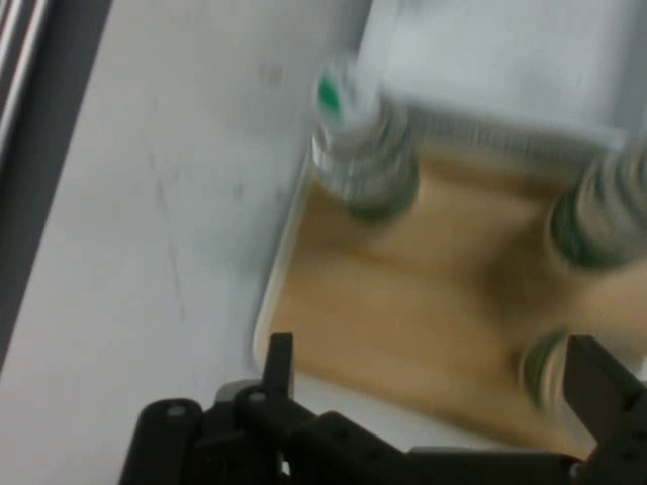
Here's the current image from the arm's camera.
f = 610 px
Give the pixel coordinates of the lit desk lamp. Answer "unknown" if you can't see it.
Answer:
unknown
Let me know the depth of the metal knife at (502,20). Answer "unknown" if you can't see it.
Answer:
unknown
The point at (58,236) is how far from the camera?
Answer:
~505 millimetres
